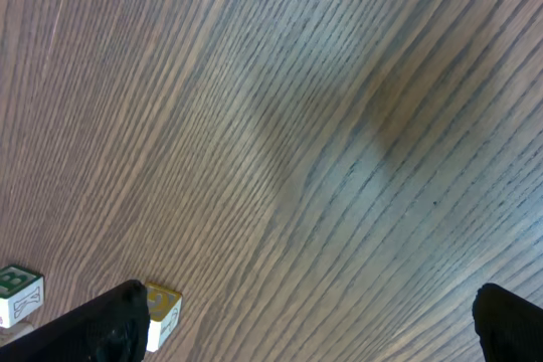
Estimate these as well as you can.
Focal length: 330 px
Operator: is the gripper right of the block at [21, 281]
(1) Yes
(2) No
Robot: 1
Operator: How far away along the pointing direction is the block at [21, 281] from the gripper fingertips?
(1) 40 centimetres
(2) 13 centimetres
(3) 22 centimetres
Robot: 2
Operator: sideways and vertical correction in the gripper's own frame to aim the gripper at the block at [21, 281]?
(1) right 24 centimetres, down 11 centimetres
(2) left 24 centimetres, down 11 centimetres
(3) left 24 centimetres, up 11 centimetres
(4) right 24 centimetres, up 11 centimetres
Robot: 2
